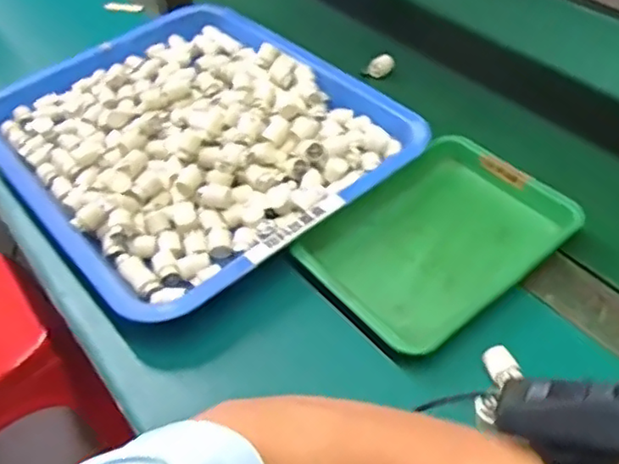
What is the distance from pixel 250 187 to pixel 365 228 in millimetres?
119

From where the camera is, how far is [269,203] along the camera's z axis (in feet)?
1.892

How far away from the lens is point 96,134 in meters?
0.693

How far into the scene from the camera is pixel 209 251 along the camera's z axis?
1.854 feet

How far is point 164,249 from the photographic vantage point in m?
0.567

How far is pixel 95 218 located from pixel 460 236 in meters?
0.333

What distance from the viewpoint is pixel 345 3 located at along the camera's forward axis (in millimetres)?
1260

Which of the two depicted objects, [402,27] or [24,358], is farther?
[402,27]

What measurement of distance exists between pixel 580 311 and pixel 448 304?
10.7 centimetres

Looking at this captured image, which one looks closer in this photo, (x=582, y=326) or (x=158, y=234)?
(x=582, y=326)

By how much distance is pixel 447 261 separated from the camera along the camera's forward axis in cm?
53.6

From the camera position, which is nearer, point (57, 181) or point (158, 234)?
point (158, 234)

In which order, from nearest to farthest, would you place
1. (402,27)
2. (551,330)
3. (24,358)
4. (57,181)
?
(551,330) < (57,181) < (24,358) < (402,27)

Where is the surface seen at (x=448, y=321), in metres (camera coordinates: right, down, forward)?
(0.109, 0.070, 0.492)

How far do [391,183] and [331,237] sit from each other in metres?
0.092

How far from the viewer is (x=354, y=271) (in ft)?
1.753

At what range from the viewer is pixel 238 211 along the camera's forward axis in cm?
58.5

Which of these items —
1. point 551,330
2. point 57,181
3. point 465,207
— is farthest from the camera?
point 57,181

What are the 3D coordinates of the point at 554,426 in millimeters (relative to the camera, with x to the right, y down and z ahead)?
(122, 96, 310)

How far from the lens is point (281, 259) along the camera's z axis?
535mm

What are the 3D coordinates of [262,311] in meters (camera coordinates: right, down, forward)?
(-0.039, 0.066, 0.530)

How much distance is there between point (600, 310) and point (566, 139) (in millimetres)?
322
